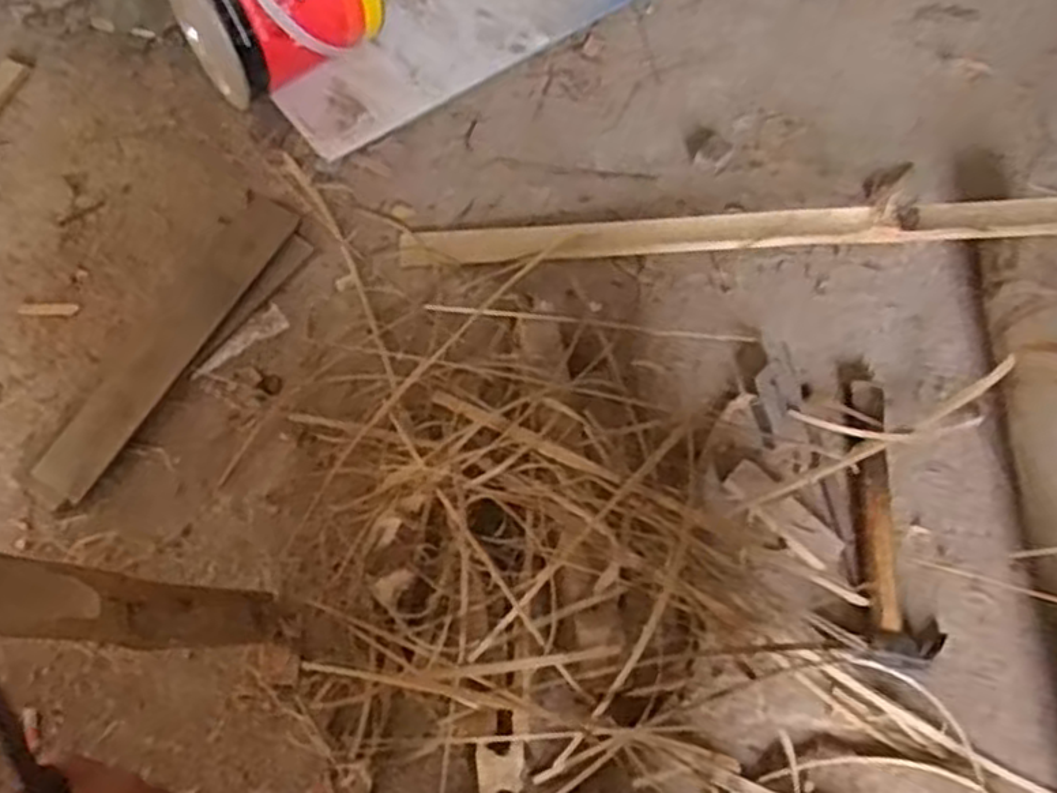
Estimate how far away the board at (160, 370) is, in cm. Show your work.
Edges: (274, 201), (38, 499)
Real size across the view ≈ 34.0 cm
Apparent size = √((274 - 38)² + (499 - 201)²) = 380 px
Focal length ≈ 930 px
Distance = focal length × real size / apparent size = 930 × 34.0 / 380 = 83.2 cm
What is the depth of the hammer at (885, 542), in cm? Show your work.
Edges: (849, 381), (922, 665)
Real size across the view ≈ 23.8 cm
Apparent size = √((922 - 849)² + (665 - 381)²) = 293 px
Distance = focal length × real size / apparent size = 930 × 23.8 / 293 = 75.5 cm
